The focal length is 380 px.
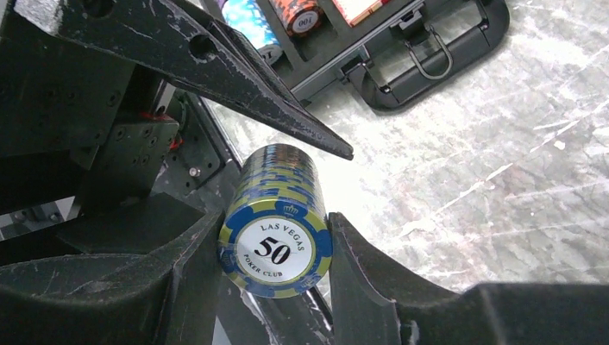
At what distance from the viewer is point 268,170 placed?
14.7 cm

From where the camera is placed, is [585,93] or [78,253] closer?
[78,253]

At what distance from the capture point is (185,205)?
7.18 inches

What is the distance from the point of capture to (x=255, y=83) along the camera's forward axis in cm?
12.8

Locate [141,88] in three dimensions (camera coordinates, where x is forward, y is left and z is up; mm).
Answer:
(165, 74, 38)

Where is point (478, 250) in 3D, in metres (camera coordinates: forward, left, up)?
(0.332, -0.152, -0.068)

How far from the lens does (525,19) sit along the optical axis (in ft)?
1.077

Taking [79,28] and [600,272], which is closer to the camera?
[79,28]

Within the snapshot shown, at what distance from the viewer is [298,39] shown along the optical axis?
0.374 metres

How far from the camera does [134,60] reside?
0.102m

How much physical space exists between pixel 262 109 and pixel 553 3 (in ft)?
1.041

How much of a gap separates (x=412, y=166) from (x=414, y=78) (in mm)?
82

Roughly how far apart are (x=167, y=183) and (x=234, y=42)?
1.150ft

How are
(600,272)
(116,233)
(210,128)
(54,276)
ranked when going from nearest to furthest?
(54,276) → (116,233) → (600,272) → (210,128)

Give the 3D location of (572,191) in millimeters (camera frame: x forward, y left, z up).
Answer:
(308, -216, -16)

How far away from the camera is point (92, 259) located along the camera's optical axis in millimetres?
123

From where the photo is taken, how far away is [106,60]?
0.385 feet

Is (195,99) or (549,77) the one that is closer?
(549,77)

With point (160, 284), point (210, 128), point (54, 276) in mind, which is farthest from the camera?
point (210, 128)

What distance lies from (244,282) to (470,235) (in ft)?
0.864

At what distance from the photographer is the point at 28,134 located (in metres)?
0.105

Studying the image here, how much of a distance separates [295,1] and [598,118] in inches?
10.65

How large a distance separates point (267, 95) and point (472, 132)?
0.264 metres
